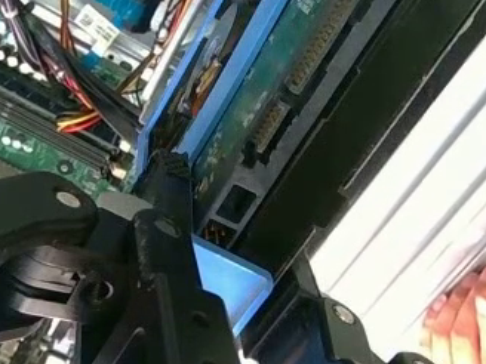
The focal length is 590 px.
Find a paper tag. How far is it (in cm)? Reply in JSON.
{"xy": [104, 33], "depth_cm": 34.2}
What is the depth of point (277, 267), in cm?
13.5
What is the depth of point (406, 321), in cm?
50.3
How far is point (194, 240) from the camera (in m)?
0.124
